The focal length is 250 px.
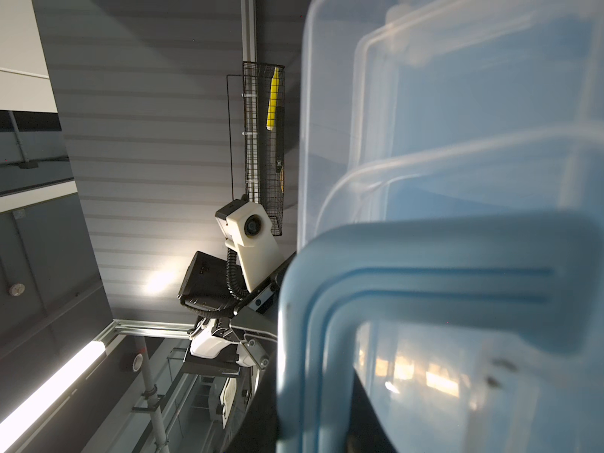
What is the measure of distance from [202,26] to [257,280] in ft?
2.197

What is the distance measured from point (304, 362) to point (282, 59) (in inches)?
28.90

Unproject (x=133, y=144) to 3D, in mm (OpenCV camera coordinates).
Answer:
(-480, -221, 745)

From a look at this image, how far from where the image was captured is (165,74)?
67.9 cm

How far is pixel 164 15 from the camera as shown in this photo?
0.636 metres

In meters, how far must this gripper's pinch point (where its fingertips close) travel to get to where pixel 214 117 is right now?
0.731

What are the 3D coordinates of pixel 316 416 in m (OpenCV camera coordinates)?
(0.004, 0.042, 0.061)

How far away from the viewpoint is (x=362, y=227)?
6.2cm

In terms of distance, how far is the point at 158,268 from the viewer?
864 millimetres

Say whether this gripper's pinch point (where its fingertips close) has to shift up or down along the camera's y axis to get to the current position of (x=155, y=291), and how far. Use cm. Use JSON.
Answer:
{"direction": "down", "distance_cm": 15.8}

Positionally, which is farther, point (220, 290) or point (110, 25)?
point (110, 25)

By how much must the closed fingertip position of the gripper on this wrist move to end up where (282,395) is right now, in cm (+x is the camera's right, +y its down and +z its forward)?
(-0.8, -0.8, -2.9)

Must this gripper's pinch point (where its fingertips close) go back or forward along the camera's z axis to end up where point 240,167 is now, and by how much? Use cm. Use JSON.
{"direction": "forward", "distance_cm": 64.2}

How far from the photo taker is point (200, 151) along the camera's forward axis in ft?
2.409

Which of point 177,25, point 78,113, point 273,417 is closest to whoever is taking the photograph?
point 273,417

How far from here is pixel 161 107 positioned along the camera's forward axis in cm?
70.6

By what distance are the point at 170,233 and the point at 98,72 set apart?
443 mm

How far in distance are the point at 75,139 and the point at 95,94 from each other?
0.143 m

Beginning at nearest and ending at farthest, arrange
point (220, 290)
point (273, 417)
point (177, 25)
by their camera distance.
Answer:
point (273, 417), point (220, 290), point (177, 25)

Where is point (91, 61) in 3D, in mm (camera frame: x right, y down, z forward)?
(-555, -410, 685)

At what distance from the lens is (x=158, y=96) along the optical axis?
698mm

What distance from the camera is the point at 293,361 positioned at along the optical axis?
0.064 m

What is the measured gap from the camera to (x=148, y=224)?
81.8 cm

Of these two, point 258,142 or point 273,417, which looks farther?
point 258,142

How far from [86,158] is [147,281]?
39.5cm

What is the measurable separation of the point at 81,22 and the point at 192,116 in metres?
0.334

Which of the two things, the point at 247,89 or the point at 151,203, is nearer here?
the point at 247,89
